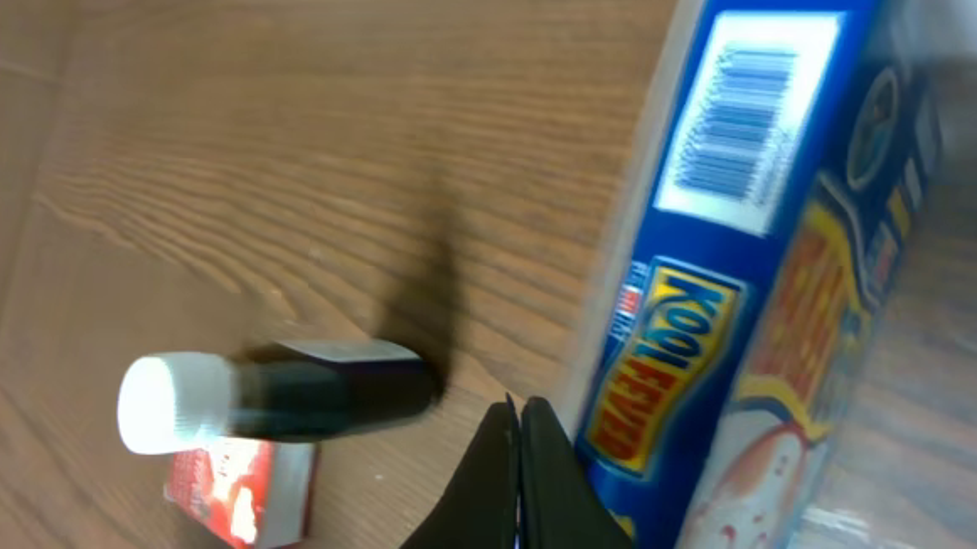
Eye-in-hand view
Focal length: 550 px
Prompt: Which way must the white cap seen at (177, 389) move to reach the box seen at (790, 142), left or right?
Response: right

Prompt: From the camera's point of view, does the box seen at (790, 142) need to move closer or farther to get to the white cap seen at (177, 389)?
Response: farther

Prompt: Is the white cap seen at (177, 389) narrower than 1.5 cm or not?
Response: no

